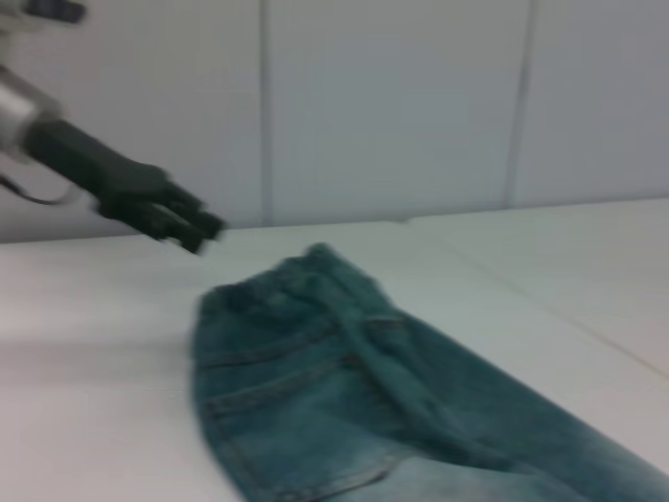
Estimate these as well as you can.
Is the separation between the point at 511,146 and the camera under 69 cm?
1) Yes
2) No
2
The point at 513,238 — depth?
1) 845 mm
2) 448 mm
1
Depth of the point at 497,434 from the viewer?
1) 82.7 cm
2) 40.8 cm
2
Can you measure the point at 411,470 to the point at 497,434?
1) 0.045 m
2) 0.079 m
2
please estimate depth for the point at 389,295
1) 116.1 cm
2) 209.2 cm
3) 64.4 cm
3
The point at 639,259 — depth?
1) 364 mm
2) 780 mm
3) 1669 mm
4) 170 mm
2
